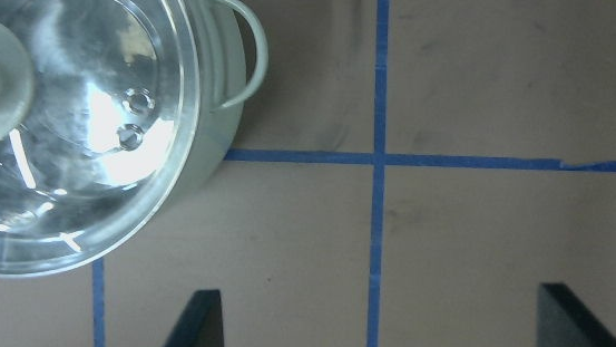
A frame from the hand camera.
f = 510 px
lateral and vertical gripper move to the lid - left: 0.174m, up: 0.069m
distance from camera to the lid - 0.333m
